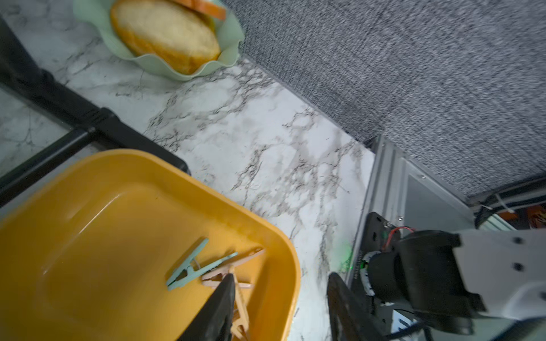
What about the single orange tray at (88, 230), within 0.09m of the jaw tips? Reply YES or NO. NO.
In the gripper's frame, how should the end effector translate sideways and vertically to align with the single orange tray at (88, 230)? Left 0.198m, then down 0.050m.
